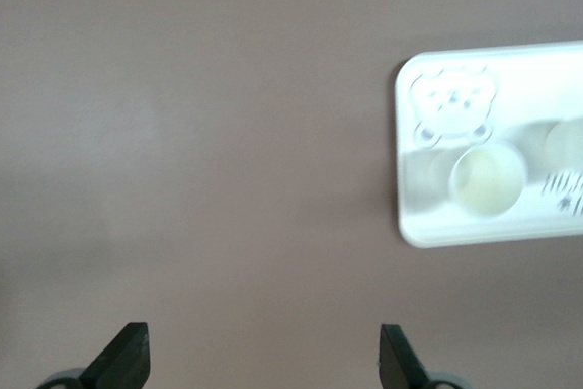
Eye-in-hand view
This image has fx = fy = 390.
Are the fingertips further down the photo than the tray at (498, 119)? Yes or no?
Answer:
yes
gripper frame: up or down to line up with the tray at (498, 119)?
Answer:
up
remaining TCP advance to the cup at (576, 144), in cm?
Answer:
roughly 25 cm
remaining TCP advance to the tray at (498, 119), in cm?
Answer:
roughly 31 cm
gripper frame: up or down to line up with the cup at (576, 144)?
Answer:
up
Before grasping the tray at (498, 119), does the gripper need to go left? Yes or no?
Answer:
no
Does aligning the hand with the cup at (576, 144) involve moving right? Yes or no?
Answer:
yes
